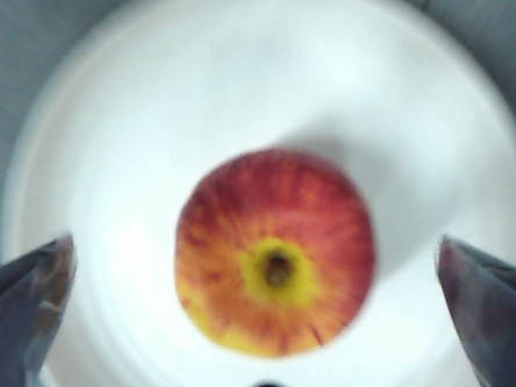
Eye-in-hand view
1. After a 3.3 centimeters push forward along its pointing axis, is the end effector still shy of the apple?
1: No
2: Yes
1
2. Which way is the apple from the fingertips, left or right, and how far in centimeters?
Right: 0.5 centimeters
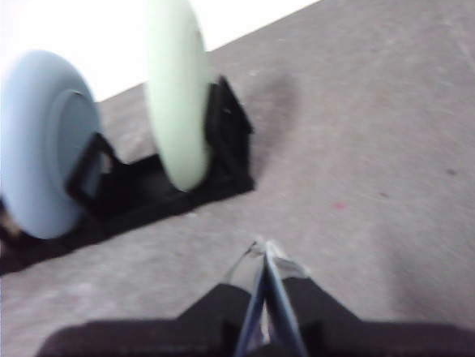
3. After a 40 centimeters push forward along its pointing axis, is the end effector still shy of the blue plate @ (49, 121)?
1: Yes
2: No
2
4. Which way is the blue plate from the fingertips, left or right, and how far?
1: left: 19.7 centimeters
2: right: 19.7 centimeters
1
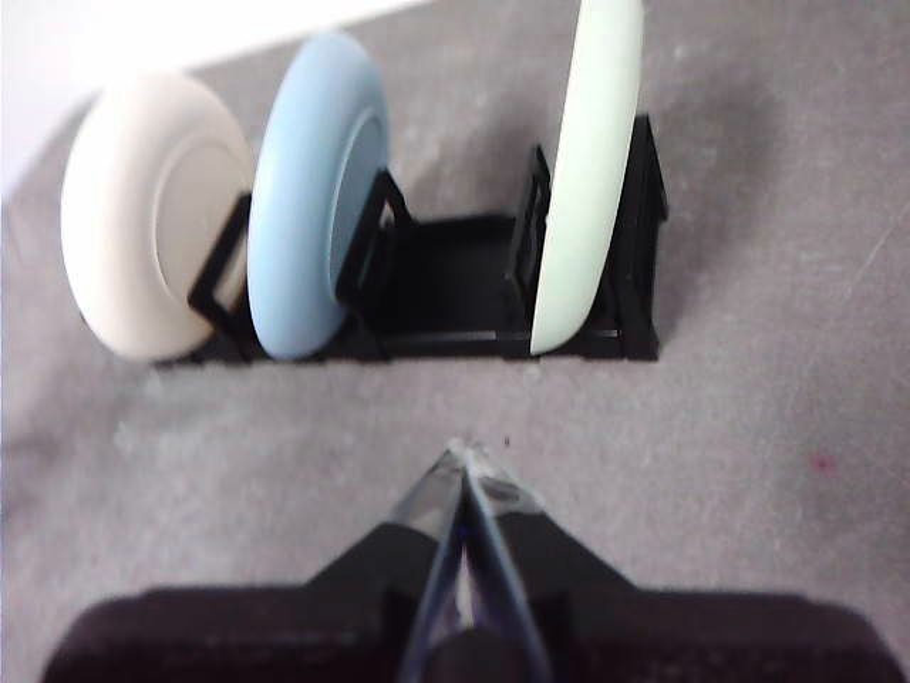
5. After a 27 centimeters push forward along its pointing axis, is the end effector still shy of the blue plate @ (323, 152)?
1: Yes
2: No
2
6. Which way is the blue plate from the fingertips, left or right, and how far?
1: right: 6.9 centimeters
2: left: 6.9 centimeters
2
